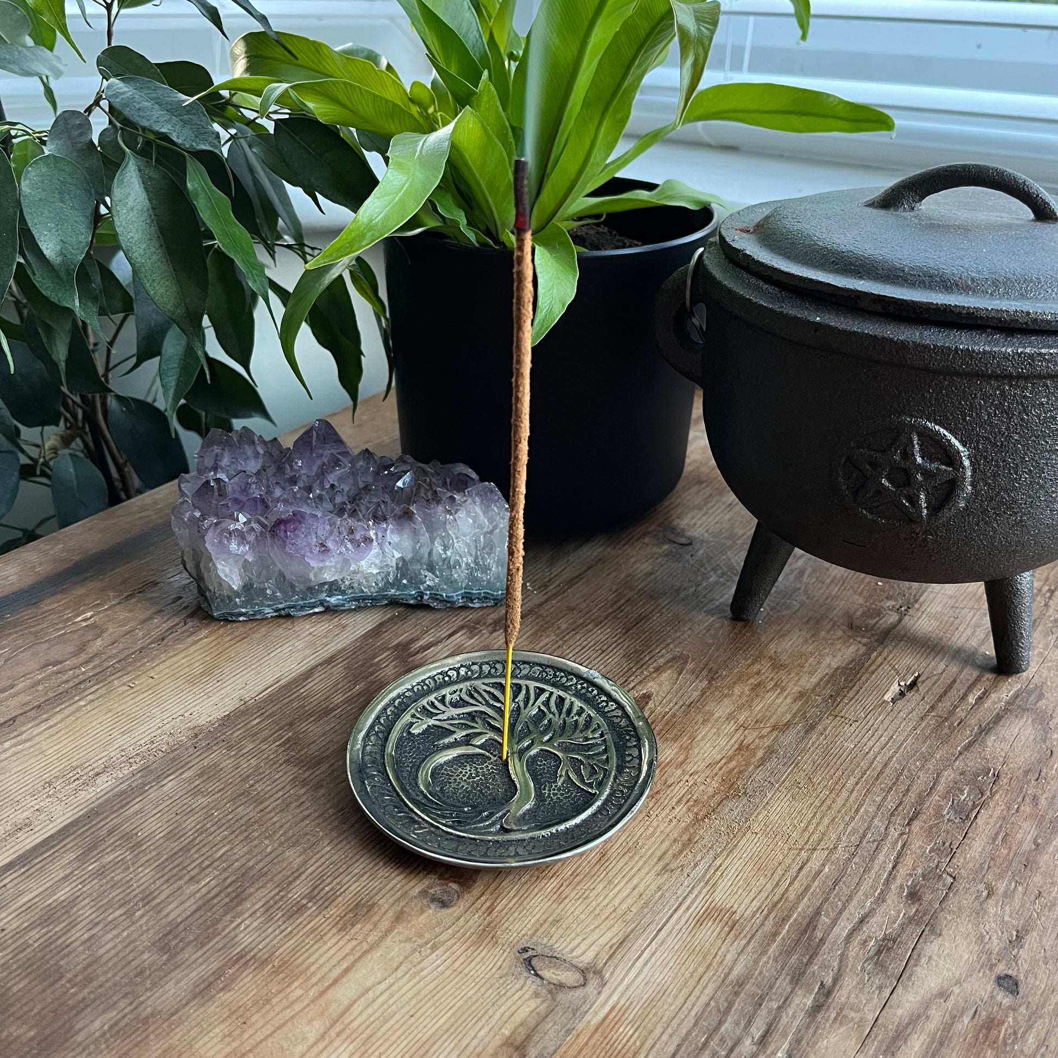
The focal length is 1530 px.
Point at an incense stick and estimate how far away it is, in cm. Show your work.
Location: (518, 416)
Edge pixels: (506, 759), (523, 162)
Size in pixels = sqrt((523 - 506)^2 + (759 - 162)^2) = 597 px
True size: about 18.1 cm
Distance = focal length * true size / size in pixels = 1530 * 18.1 / 597 = 46.4 cm
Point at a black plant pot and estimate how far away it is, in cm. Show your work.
Location: (572, 369)
Edge pixels: (391, 309), (686, 427)
Size in pixels = sqrt((686 - 391)^2 + (427 - 309)^2) = 318 px
True size: about 13.5 cm
Distance = focal length * true size / size in pixels = 1530 * 13.5 / 318 = 65.0 cm
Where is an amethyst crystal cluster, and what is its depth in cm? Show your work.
Location: (334, 527)
Edge pixels: (173, 514), (506, 540)
Size in pixels = sqrt((506 - 173)^2 + (540 - 514)^2) = 334 px
True size: about 13.7 cm
Distance = focal length * true size / size in pixels = 1530 * 13.7 / 334 = 62.8 cm
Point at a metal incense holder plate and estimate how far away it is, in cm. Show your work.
Location: (484, 790)
Edge pixels: (348, 765), (655, 754)
Size in pixels = sqrt((655 - 348)^2 + (765 - 754)^2) = 307 px
True size: about 10.9 cm
Distance = focal length * true size / size in pixels = 1530 * 10.9 / 307 = 54.3 cm
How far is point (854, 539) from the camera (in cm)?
56.4
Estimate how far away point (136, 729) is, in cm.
56.5
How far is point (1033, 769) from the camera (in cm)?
55.8
